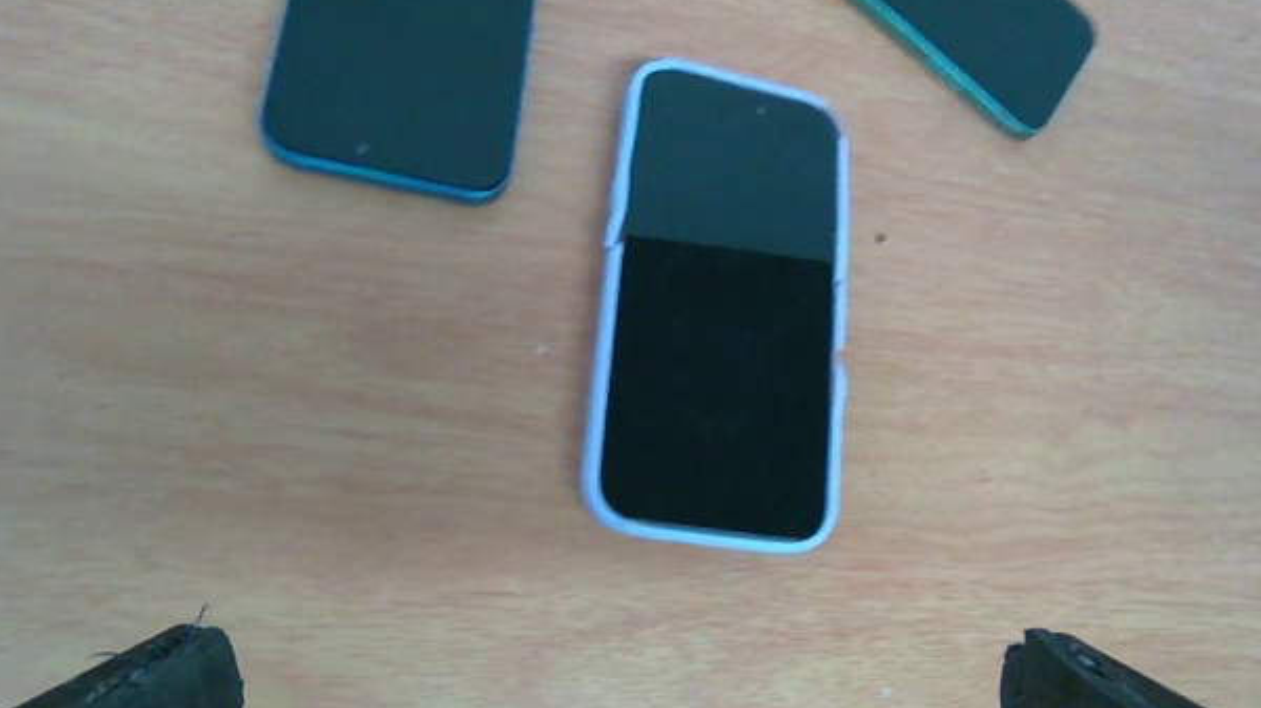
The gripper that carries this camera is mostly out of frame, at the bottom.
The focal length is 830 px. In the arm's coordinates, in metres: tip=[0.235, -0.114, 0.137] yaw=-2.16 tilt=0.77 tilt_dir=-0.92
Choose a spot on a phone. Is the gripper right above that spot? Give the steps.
Phone: at (396, 82)
Where the gripper would land: (474, 641)
Error right in the picture: about -0.033 m
Error up in the picture: about 0.157 m
Picture right, in the arm's axes = (cos(yaw), sin(yaw)) = (cos(-2.16), sin(-2.16)) = (-0.556, -0.831)
Picture up, in the arm's axes = (-sin(yaw), cos(yaw)) = (0.831, -0.556)
Move = error right * picture right + error up * picture up = -0.033 * (-0.556, -0.831) + 0.157 * (0.831, -0.556) = (0.149, -0.060) m
Goal = tip + move = (0.235, -0.114) + (0.149, -0.060) = (0.384, -0.174) m
Length of the move = sqrt(0.149^2 + (-0.060)^2) = 0.161 m
Lined up (within 0.02 m)? 0.161 >= 0.02, so no
